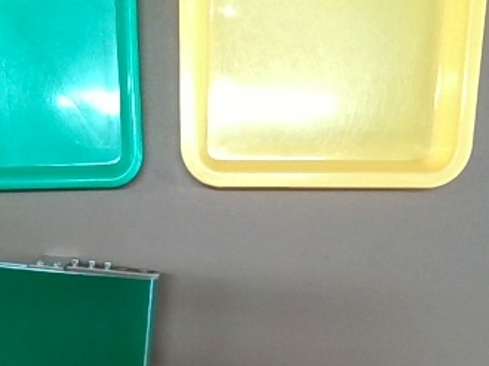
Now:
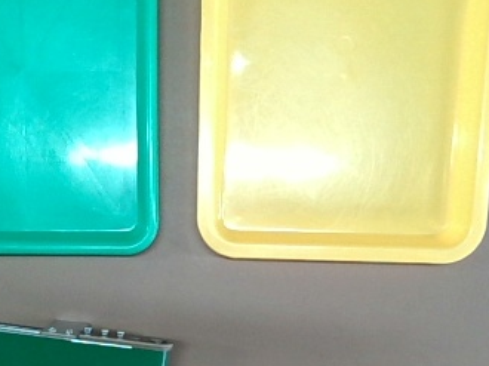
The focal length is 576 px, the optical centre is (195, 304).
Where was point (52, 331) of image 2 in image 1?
[40, 264]
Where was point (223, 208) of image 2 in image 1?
[207, 137]
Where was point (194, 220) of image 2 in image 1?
[178, 150]
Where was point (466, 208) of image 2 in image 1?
[451, 130]
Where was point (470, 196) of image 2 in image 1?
[456, 118]
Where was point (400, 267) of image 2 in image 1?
[386, 193]
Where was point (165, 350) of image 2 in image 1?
[152, 279]
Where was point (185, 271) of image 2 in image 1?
[171, 203]
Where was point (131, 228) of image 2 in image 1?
[115, 161]
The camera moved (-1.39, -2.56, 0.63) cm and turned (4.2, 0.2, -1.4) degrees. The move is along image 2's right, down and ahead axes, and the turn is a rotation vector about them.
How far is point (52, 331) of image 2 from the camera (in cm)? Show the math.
In image 1: (40, 264)
Lens distortion: small
Without the rotation = (40, 264) rotated by (-4.2, -0.2, 1.4) degrees = (39, 302)
Parallax in y = 302 - 331 = -29 px
Pixels from centre = 302 - 304 = -2 px
Depth = (focal length · move down - pixels from centre · move ahead) / parallax = (576 · (-2.56) - (-2) · 0.63) / (-29) = (-1474.56 - (-1.26)) / (-29) = -1473.3 / (-29) = 50.8 cm
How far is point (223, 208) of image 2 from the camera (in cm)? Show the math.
In image 1: (207, 137)
Lens distortion: small
Without the rotation = (207, 137) rotated by (-4.2, -0.2, 1.4) degrees = (208, 182)
Parallax in y = 182 - 208 = -26 px
Pixels from centre = 182 - 304 = -122 px
Depth = (focal length · move down - pixels from centre · move ahead) / parallax = (576 · (-2.56) - (-122) · 0.63) / (-26) = (-1474.56 - (-76.86)) / (-26) = -1397.7 / (-26) = 53.8 cm
